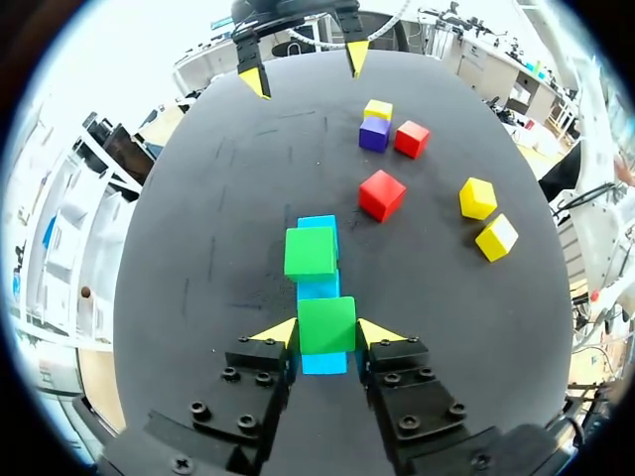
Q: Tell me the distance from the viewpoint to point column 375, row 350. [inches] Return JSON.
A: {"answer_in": 2.9}
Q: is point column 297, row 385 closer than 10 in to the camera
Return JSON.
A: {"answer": true}
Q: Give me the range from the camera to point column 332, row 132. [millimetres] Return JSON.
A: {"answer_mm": 249}
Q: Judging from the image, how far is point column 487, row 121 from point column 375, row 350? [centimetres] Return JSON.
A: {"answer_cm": 42.4}
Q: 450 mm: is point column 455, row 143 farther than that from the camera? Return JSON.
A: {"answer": false}
